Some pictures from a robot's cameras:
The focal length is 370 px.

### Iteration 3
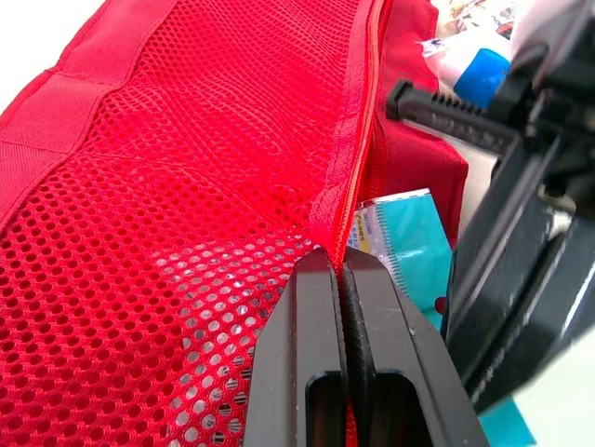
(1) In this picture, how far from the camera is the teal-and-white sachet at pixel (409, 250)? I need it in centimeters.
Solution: 12.1
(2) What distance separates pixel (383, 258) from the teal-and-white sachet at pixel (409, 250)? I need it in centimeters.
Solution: 1.1
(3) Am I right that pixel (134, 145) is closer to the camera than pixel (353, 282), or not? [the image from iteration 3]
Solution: No
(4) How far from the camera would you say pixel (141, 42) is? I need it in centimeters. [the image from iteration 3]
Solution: 17.4

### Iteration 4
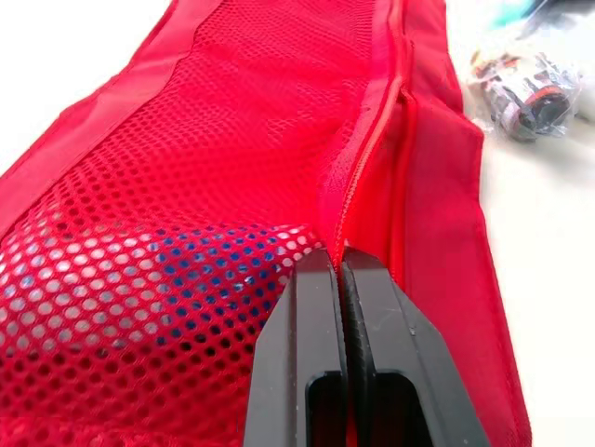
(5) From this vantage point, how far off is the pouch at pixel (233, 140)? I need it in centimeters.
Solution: 13.4
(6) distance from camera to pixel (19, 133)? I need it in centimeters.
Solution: 15.1

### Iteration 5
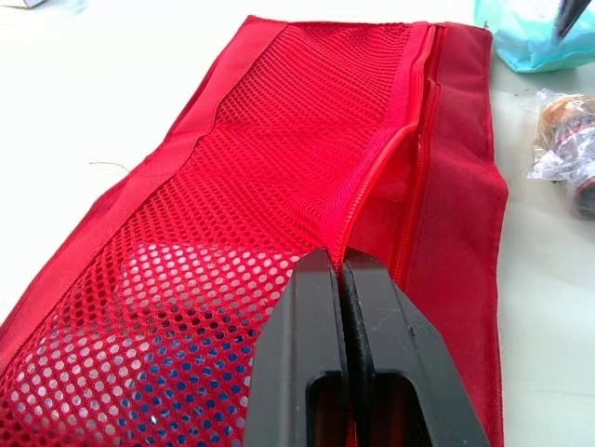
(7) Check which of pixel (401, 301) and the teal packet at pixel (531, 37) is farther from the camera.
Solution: teal packet at pixel (531, 37)
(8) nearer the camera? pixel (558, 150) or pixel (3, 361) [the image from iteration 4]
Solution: pixel (3, 361)
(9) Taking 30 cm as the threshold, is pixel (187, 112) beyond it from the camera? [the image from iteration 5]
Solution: No
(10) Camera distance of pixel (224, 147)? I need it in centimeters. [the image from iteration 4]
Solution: 13.0
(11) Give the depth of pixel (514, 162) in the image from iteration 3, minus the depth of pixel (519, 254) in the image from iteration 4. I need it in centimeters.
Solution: -5.0
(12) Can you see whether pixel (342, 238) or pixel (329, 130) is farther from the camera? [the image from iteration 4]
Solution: pixel (329, 130)
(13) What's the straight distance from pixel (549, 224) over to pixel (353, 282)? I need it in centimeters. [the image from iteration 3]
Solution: 5.3
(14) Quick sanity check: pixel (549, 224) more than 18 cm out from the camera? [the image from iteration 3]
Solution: No
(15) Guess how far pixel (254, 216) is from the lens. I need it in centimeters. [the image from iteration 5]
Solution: 13.4
